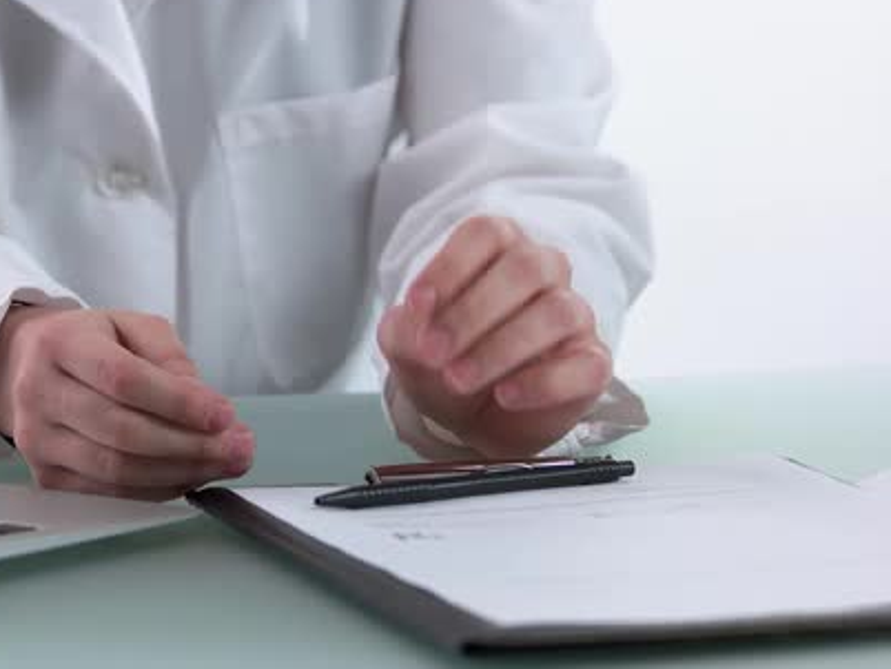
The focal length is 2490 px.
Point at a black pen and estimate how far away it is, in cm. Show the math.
Pixel: (479, 484)
Edge pixels: (315, 501), (635, 466)
Size in the image = √((635 − 315)² + (501 − 466)²) = 322 px
Real size ≈ 14.4 cm
Depth = focal length × real size / size in the image = 2490 × 14.4 / 322 = 111.4 cm
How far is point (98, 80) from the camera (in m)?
1.636
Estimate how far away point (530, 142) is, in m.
1.644
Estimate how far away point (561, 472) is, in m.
1.133
